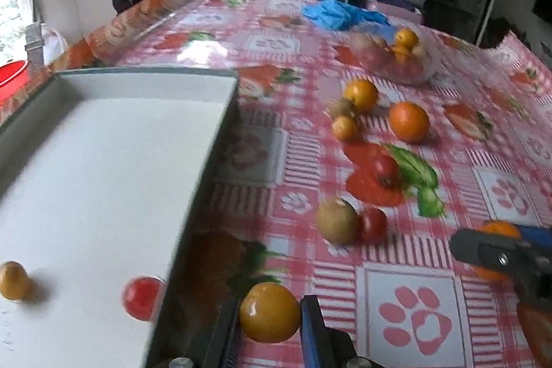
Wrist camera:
> If the wrist rolled 180 degrees so the camera is upside down, would the red tomato near (142, 297) show up to the right or left of the small yellow fruit near (12, 281)?
left
> If a person has spotted the small yellow-orange fruit near (269, 311), is looking leftward in the picture the right advice for finding the small yellow fruit near (12, 281)?
yes
> A sideways reach starts at the red tomato near (142, 297) and ends at the small yellow-orange fruit near (269, 311). Which image direction is that, right or left?
right
